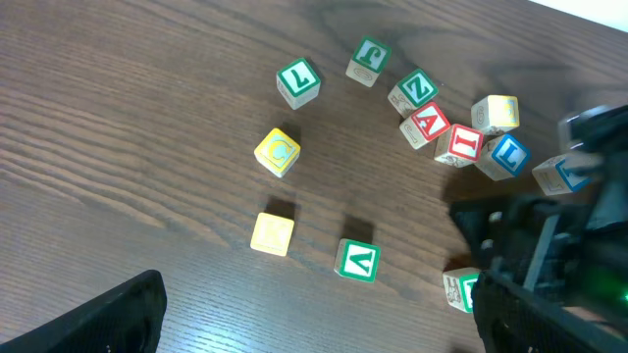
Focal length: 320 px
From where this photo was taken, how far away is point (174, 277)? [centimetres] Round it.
28 cm

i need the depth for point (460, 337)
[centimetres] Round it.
29 cm

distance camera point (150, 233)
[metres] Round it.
0.28 m

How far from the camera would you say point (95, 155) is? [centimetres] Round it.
29 cm

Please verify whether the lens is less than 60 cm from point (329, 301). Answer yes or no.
yes

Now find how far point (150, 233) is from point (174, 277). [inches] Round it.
2 in

